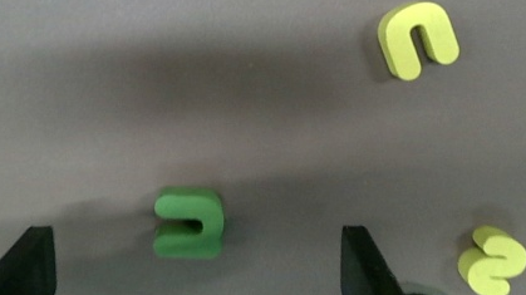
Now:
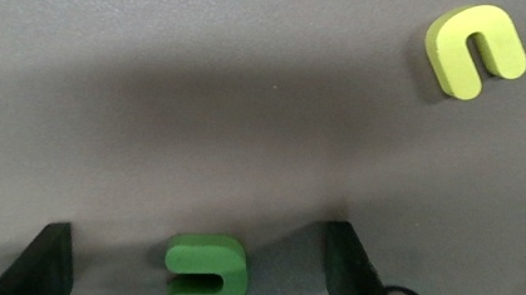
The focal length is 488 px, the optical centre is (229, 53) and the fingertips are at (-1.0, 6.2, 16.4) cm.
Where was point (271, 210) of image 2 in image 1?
[245, 168]
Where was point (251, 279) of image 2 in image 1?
[227, 223]
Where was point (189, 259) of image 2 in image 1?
[175, 207]
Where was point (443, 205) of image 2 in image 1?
[388, 167]
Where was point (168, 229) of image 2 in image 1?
[157, 181]
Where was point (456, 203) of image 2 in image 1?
[398, 166]
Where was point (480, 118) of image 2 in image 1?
[419, 96]
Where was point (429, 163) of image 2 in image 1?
[377, 133]
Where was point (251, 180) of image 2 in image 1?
[229, 143]
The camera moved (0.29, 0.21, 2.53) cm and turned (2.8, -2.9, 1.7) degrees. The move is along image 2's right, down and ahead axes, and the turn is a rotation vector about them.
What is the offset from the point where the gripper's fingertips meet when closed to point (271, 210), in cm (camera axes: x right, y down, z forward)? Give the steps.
Match in image 1: (245, 168)
Lens distortion: small
Without the rotation = (245, 168) rotated by (-2.8, 2.9, -1.7) degrees = (274, 193)
Parallax in y = 193 - 210 = -17 px
Pixels from centre = 193 - 53 = 140 px
Depth = (focal length * move down - pixels from centre * move ahead) / parallax = (488 * 0.21 - 140 * 2.53) / (-17) = (102.48 - 354.2) / (-17) = -251.72 / (-17) = 14.8 cm
Right of the camera = (x - centre x) * depth / focal length = (271 - 229) * 14.8 / 488 = 1.3 cm
Down from the camera = (y - centre y) * depth / focal length = (210 - 53) * 14.8 / 488 = 4.8 cm
From the fingertips = (right, down, depth) - fingertips = (1.3, 4.8, 14.8) - (-1.0, 6.2, 16.4) = (2.3, -1.4, -1.6) cm
Between the fingers? maybe
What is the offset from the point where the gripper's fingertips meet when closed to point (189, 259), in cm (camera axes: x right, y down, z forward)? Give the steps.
Match in image 1: (175, 207)
Lens distortion: small
Without the rotation = (175, 207) rotated by (-2.8, 2.9, -1.7) degrees = (204, 234)
Parallax in y = 234 - 259 = -25 px
Pixels from centre = 234 - 53 = 181 px
Depth = (focal length * move down - pixels from centre * move ahead) / parallax = (488 * 0.21 - 181 * 2.53) / (-25) = (102.48 - 457.93) / (-25) = -355.45 / (-25) = 14.2 cm
Right of the camera = (x - centre x) * depth / focal length = (189 - 229) * 14.2 / 488 = -1.2 cm
Down from the camera = (y - centre y) * depth / focal length = (259 - 53) * 14.2 / 488 = 6.0 cm
From the fingertips = (right, down, depth) - fingertips = (-1.2, 6.0, 14.2) - (-1.0, 6.2, 16.4) = (-0.2, -0.2, -2.2) cm
Between the fingers? yes
